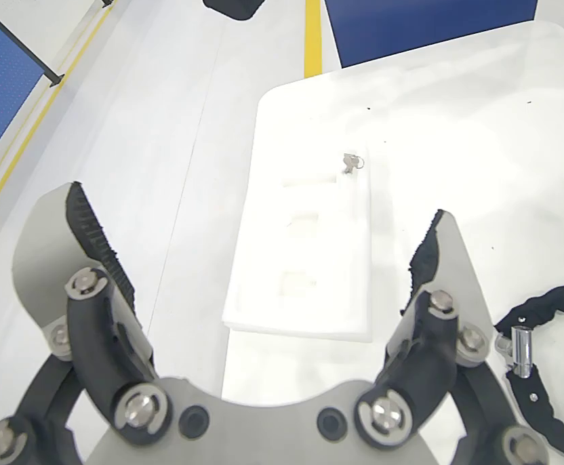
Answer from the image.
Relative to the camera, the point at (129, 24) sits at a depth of 9.3 feet.
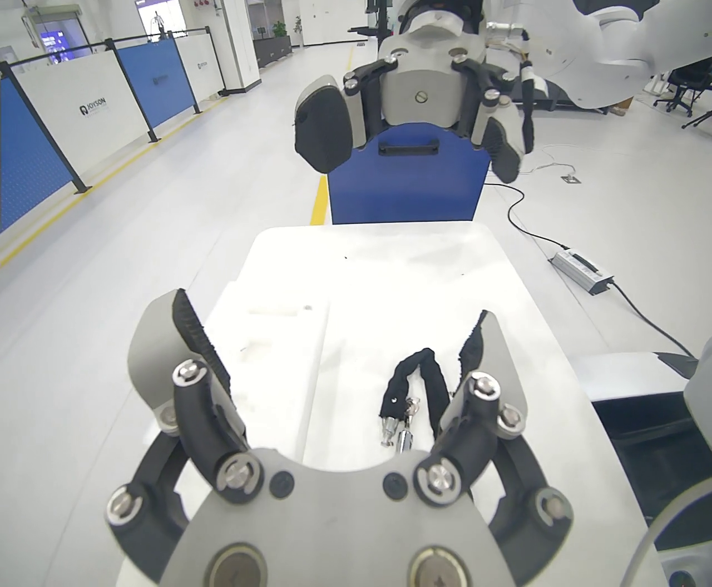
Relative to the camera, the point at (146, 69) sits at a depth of 10.6 feet.
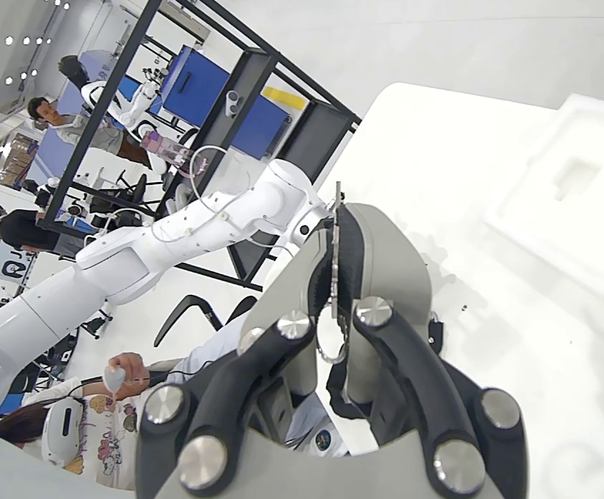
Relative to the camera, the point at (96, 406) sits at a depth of 3.1 feet.
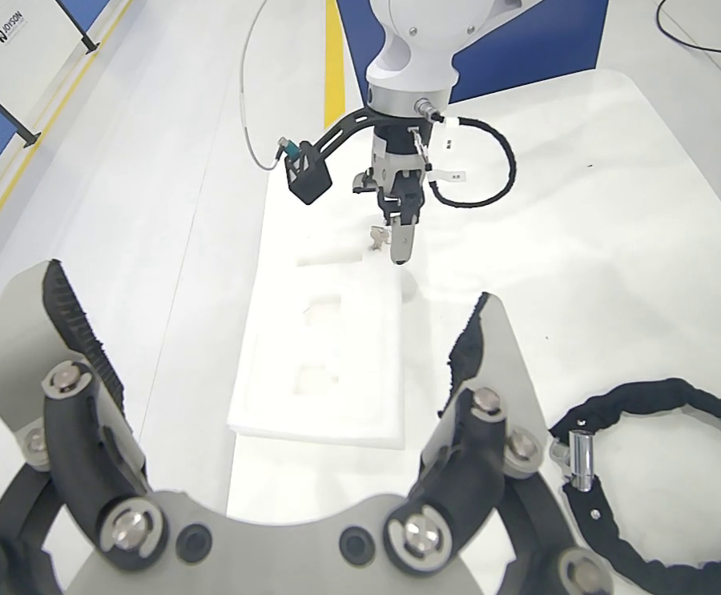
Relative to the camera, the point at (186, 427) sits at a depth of 3.8 feet.
